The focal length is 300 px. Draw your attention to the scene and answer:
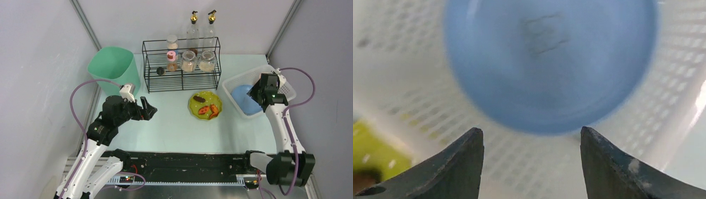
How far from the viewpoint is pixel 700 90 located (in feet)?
0.600

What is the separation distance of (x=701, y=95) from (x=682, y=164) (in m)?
0.129

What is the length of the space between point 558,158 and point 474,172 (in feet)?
0.540

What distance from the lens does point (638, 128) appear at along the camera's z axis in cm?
23.6

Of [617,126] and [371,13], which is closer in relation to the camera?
[371,13]

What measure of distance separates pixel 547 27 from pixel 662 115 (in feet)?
0.479

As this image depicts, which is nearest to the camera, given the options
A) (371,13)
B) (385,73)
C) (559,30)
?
(371,13)

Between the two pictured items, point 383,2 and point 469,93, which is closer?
point 383,2

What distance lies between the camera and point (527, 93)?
30.8 centimetres

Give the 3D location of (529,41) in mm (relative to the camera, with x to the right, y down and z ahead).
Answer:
(0, -58, 306)

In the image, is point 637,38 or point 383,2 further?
point 637,38

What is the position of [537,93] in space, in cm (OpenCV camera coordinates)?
(0.8, -0.6, 30.8)

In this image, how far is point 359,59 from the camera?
0.837 ft

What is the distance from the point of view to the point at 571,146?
297mm

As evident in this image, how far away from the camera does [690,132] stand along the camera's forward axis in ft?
0.922

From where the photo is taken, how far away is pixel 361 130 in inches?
14.05

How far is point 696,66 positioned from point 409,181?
0.184 meters

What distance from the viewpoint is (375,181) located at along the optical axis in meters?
0.346

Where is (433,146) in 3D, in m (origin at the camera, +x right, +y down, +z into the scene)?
(-0.076, 0.037, 0.240)

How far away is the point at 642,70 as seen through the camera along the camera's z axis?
277mm

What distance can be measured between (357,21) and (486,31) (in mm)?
119

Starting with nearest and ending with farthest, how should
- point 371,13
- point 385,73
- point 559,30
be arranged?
point 371,13 < point 385,73 < point 559,30

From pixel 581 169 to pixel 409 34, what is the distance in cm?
20.3
